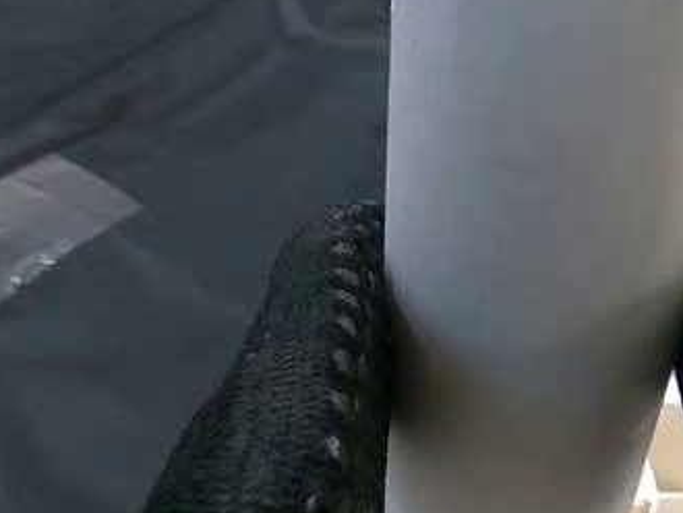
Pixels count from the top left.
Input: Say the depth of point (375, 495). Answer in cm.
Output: Approx. 7.1 cm
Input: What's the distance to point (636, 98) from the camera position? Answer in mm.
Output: Approx. 61 mm
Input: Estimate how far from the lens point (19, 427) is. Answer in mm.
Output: Approx. 272 mm
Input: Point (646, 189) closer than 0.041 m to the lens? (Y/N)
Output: N
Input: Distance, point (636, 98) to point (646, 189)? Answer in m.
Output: Approx. 0.008 m
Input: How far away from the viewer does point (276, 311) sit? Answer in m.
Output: Approx. 0.077 m
